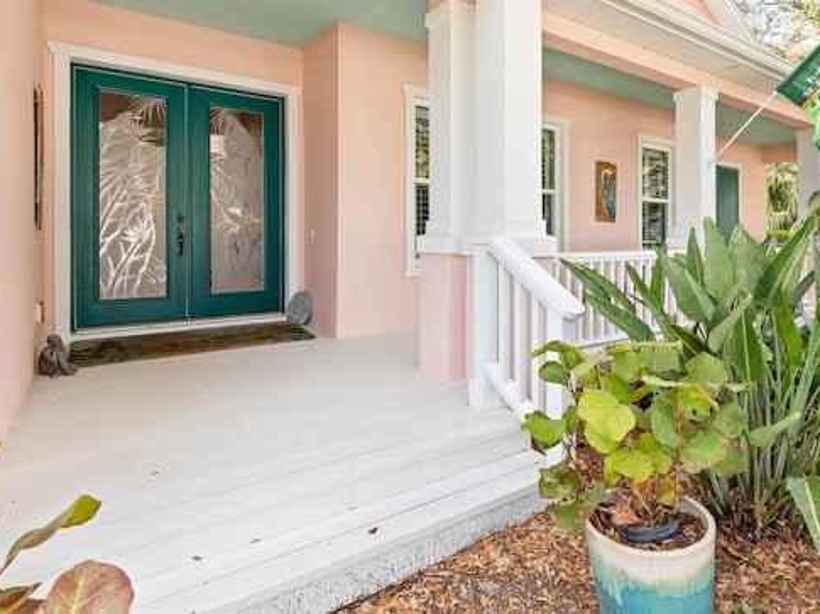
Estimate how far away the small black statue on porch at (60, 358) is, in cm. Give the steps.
Opposite edges: (55, 334), (55, 376)
Physical span ≈ 27.9 cm
Apparent span = 376 − 334 = 42 px
Focal length ≈ 520 px
Distance from the camera = focal length × physical span / apparent span = 520 × 27.9 / 42 = 345.4 cm
